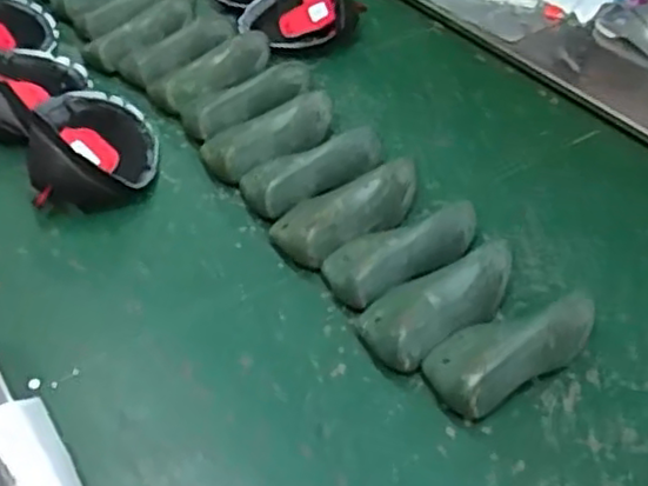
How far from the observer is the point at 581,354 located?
76.7 cm

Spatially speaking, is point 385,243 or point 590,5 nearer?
point 385,243

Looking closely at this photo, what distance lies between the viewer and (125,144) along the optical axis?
94.4 cm

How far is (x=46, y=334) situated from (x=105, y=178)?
7.24 inches

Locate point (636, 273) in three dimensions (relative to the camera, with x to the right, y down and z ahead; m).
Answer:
(0.332, 0.032, 0.865)

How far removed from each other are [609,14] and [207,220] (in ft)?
2.392

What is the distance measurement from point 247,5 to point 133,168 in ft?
1.392

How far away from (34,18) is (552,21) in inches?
31.04

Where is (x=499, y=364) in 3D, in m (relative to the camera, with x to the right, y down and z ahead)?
(0.153, 0.105, 0.708)

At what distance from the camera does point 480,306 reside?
77.5 centimetres

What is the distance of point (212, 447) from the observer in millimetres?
696

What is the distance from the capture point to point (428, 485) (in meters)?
0.680

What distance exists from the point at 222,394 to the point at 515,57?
0.708 meters

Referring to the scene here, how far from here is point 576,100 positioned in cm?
108.8

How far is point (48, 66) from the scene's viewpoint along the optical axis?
103.2 cm

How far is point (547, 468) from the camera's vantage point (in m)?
0.696

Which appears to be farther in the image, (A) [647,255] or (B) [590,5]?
(B) [590,5]

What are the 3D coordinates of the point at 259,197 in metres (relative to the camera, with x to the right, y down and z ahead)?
(-0.073, -0.052, 0.882)

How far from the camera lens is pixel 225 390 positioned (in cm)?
72.9

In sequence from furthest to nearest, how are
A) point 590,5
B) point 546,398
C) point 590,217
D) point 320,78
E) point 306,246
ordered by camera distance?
point 590,5 → point 320,78 → point 590,217 → point 306,246 → point 546,398

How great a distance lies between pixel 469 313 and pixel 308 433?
0.192 m

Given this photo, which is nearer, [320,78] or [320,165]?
[320,165]

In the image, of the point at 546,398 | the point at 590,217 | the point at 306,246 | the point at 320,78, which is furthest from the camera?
the point at 320,78
